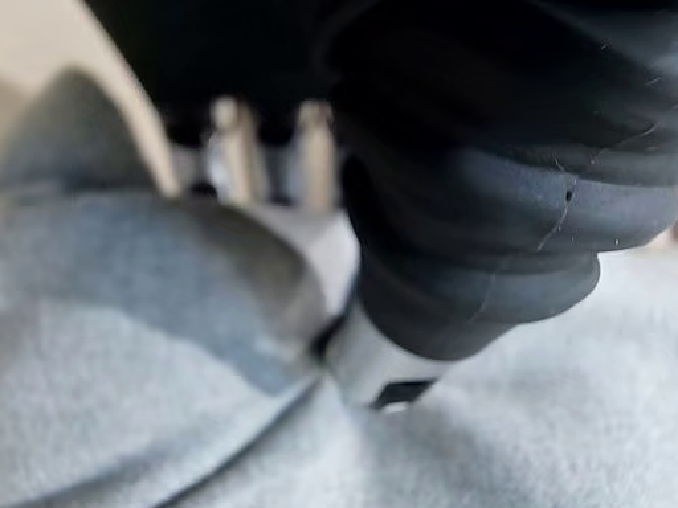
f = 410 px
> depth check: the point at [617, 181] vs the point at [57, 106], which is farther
The point at [57, 106]
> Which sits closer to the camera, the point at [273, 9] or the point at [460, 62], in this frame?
The point at [460, 62]
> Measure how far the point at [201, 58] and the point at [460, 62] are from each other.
59 mm
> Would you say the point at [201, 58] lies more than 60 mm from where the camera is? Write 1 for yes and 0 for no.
1
